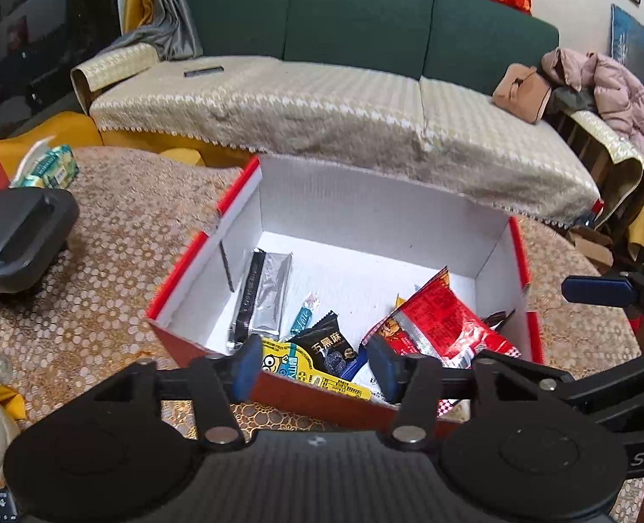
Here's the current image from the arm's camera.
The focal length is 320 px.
Q: In this picture, how far from the camera is the spot at column 555, row 226? (in centimeters) Reply in plain English.
A: From where the picture was taken, the spot at column 555, row 226 is about 88.4 cm away.
Q: Would you say the spot at column 212, row 421 or the spot at column 257, row 175 is farther from the camera? Reply in plain English.
A: Between the spot at column 257, row 175 and the spot at column 212, row 421, the one that lies farther from the camera is the spot at column 257, row 175.
Q: How far is the spot at column 257, row 175 away from the spot at column 212, row 421? (in centimeters) Reply in plain English.
A: The real-world distance between the spot at column 257, row 175 and the spot at column 212, row 421 is approximately 28.6 cm.
